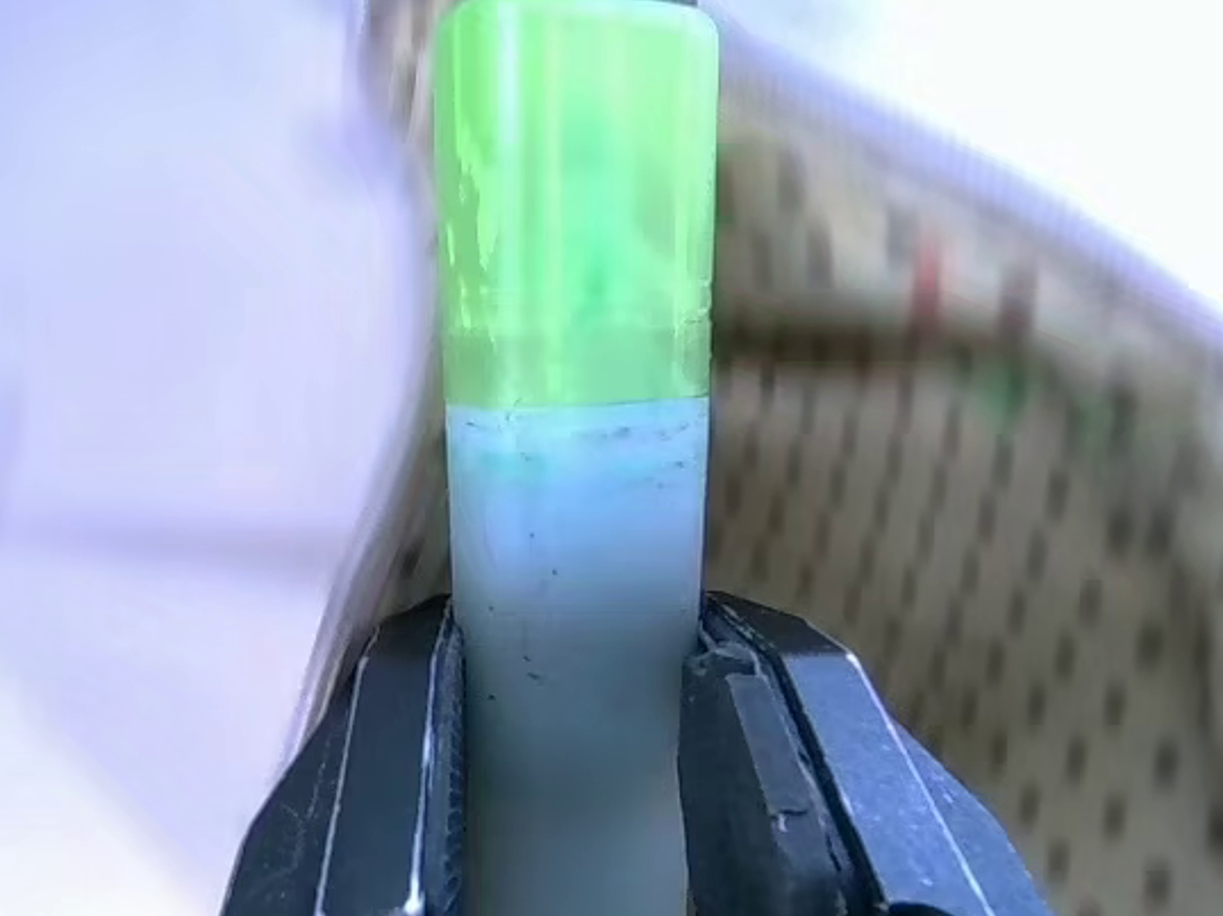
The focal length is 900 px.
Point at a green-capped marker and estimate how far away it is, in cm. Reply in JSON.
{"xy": [576, 101], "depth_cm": 7.5}
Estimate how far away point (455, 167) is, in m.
0.080
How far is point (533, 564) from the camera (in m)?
0.082
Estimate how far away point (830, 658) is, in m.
0.075
